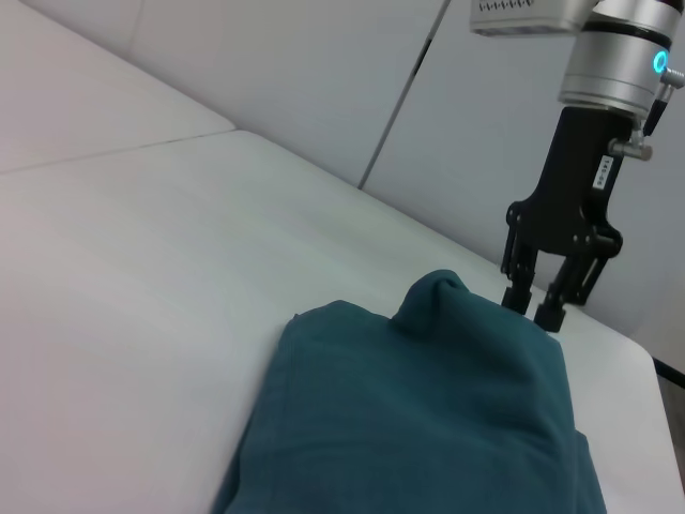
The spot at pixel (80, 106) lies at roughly 27.7in from the camera.
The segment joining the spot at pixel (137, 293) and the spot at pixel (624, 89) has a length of 13.3in.
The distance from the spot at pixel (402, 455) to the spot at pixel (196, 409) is 4.8in.
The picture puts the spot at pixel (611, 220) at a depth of 30.1in.
